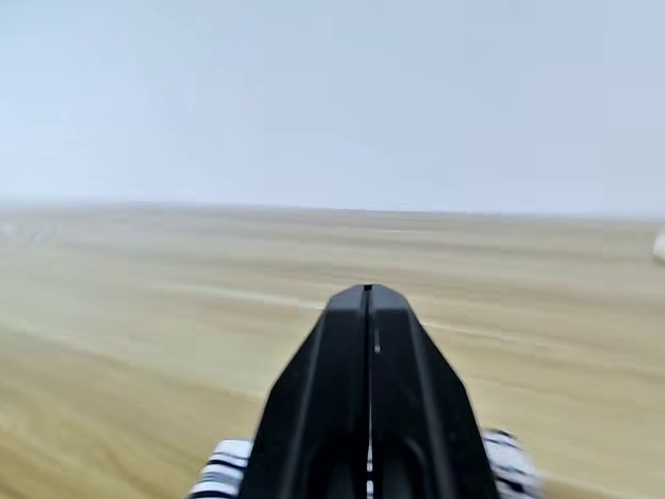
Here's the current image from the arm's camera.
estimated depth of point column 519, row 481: 13.3 centimetres
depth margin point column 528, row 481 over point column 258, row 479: 8.5 centimetres
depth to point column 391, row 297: 8.1 centimetres
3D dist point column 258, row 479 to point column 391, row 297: 4.9 centimetres
